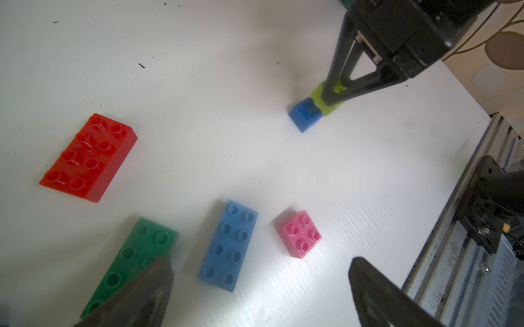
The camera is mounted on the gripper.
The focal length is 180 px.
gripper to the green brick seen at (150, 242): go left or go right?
left

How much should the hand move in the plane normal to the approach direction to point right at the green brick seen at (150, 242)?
8.3 centimetres to the left, then 2.4 centimetres down

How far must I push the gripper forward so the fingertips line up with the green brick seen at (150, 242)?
3.5 centimetres

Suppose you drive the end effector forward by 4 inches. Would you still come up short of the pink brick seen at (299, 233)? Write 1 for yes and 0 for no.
0

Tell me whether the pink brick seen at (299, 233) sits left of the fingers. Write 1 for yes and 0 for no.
0

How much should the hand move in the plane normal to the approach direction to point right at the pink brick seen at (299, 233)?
3.7 centimetres to the right, then 4.9 centimetres down

